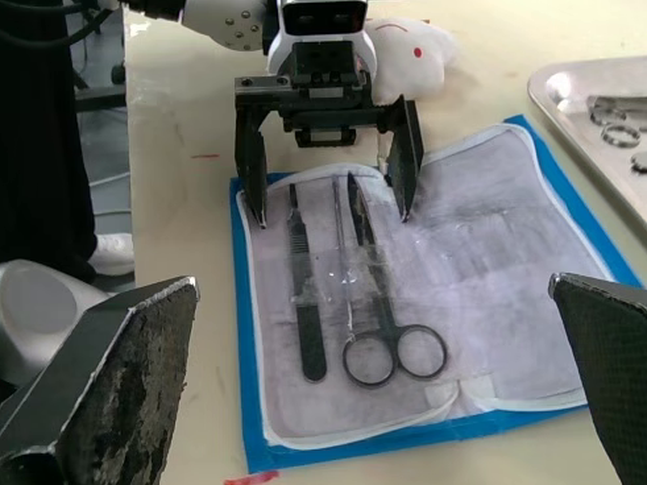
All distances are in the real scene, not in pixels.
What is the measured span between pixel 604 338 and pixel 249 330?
0.168 m

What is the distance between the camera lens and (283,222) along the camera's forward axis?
0.272m

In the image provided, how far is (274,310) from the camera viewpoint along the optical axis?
233mm

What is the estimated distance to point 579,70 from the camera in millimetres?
366

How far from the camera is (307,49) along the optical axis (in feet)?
0.925

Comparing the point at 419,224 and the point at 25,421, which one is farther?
the point at 419,224

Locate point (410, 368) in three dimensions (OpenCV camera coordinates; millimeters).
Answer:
(36, 52, 212)

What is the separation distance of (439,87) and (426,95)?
1.1 centimetres

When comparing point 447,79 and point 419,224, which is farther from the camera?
point 447,79

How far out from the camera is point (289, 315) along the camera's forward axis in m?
0.231

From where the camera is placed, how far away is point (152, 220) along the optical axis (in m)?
0.280

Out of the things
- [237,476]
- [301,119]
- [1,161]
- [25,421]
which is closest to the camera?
[25,421]

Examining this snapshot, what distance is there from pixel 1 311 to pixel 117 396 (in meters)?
0.353

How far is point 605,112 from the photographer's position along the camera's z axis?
0.361 meters

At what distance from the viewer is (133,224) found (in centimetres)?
27.8

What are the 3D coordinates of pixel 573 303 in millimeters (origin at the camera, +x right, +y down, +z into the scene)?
(44, 11, 89)

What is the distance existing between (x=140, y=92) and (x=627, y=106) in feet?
1.134

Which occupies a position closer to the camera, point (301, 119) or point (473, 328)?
point (473, 328)

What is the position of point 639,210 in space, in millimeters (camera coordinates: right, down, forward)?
(174, -18, 281)

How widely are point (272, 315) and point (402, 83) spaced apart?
0.637 ft

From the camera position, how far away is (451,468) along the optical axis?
0.629ft

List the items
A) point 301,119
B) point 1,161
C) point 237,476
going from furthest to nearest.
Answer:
point 1,161 > point 301,119 > point 237,476

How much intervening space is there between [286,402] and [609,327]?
0.146 metres
